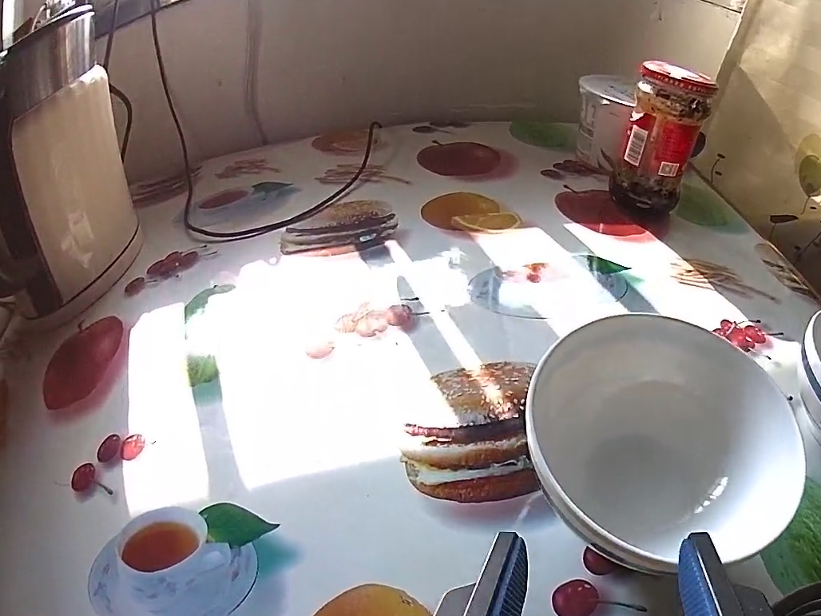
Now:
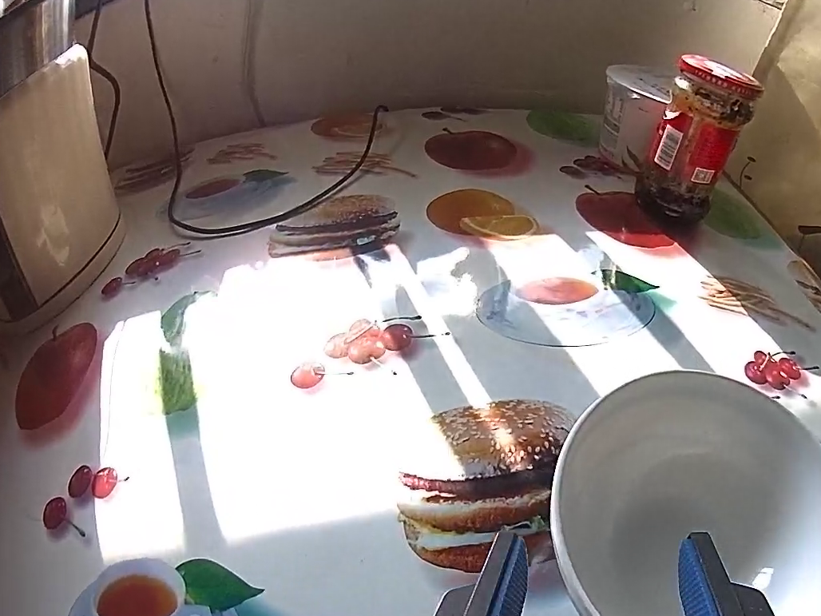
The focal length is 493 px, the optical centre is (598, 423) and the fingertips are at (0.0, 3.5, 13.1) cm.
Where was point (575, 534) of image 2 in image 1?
[553, 452]
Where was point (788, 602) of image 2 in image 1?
[742, 505]
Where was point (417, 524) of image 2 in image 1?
[417, 464]
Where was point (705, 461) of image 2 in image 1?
[664, 389]
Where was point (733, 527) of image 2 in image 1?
[695, 450]
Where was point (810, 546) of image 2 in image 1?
[763, 463]
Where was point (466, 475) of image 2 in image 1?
[460, 423]
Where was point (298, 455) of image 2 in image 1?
[312, 412]
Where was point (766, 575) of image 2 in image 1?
[723, 484]
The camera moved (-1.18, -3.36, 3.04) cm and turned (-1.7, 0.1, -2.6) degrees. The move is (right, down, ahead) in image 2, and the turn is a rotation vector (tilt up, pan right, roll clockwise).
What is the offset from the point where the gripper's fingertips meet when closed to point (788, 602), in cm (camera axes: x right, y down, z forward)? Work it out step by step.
Match in image 1: (742, 505)
Lens distortion: too large to triangulate
Depth by eye ≈ 15.6 cm
Right of the camera ≈ 6.7 cm
Down from the camera ≈ 6.3 cm
Offset = (right, down, depth) - fingertips = (6.7, 6.3, 15.6) - (0.0, 3.5, 13.1) = (6.7, 2.8, 2.5) cm
If I closed now, would that point be between the fingertips? no
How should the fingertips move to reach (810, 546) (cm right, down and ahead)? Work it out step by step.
Match in image 1: (763, 463)
Lens distortion: too large to triangulate
Depth by eye ≈ 16.2 cm
Right of the camera ≈ 7.6 cm
Down from the camera ≈ 4.4 cm
Offset = (right, down, depth) - fingertips = (7.6, 4.4, 16.2) - (0.0, 3.5, 13.1) = (7.6, 0.9, 3.1) cm
If I closed now, would that point be between the fingertips? no
